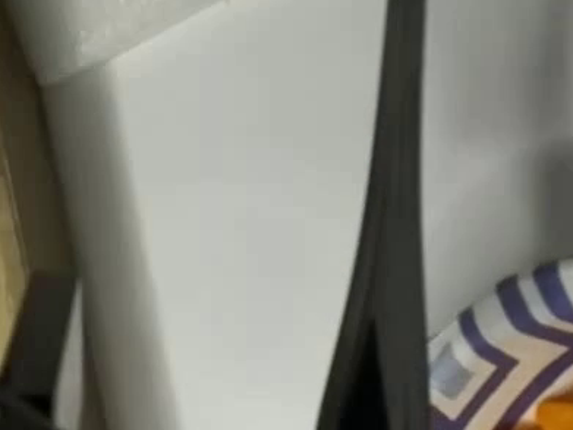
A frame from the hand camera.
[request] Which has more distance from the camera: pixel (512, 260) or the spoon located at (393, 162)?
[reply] pixel (512, 260)
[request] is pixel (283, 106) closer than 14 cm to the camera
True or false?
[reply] false
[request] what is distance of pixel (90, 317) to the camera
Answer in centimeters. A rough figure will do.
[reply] 32
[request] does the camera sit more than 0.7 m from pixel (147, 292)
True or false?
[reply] false
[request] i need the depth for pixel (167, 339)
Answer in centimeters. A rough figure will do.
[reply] 31
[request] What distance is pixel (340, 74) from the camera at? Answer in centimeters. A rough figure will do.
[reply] 26
